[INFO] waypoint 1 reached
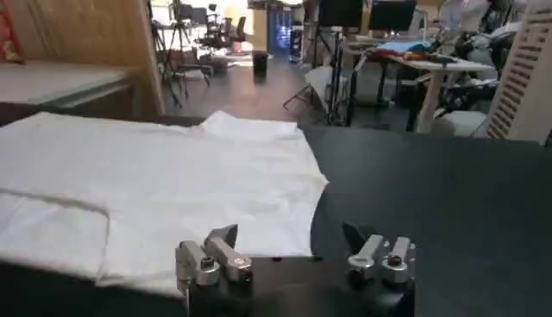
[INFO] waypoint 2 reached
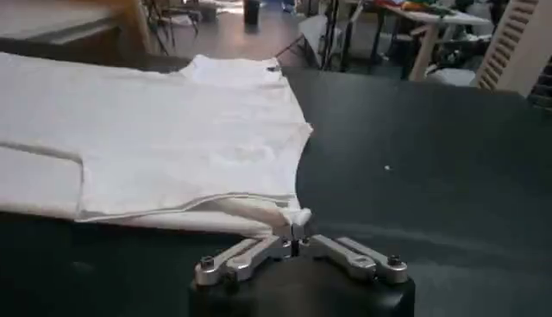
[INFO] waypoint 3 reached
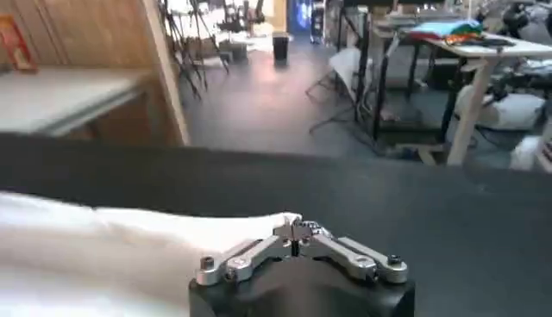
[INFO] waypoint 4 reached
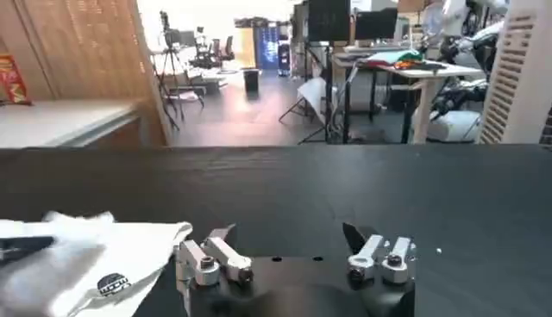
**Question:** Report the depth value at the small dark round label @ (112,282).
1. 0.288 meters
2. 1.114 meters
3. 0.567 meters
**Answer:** 1

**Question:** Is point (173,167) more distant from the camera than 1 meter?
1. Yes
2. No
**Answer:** 2

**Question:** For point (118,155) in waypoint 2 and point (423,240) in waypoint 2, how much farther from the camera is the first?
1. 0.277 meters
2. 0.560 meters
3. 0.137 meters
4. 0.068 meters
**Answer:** 4

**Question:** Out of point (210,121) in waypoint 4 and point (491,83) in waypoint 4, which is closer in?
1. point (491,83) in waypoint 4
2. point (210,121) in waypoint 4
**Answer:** 1

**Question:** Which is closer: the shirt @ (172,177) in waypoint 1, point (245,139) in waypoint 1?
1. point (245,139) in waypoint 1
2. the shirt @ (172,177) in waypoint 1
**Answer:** 2

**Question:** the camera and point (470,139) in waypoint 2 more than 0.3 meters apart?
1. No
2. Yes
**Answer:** 2

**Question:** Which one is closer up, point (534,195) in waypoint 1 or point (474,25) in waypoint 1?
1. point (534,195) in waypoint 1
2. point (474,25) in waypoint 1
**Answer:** 1

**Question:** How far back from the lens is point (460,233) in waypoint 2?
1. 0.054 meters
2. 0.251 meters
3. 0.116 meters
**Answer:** 2

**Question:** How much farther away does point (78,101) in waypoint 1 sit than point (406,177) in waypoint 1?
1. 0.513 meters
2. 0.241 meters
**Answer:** 1

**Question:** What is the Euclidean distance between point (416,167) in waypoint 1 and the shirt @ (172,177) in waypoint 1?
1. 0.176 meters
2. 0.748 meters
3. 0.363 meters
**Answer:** 3

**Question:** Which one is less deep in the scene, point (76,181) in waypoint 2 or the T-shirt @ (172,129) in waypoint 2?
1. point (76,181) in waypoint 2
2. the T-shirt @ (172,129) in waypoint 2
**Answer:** 1

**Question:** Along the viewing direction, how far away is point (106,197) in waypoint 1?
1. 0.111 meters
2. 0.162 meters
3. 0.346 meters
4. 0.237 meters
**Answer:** 3

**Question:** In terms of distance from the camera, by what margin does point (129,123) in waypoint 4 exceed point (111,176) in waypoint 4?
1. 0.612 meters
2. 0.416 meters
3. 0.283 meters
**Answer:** 1

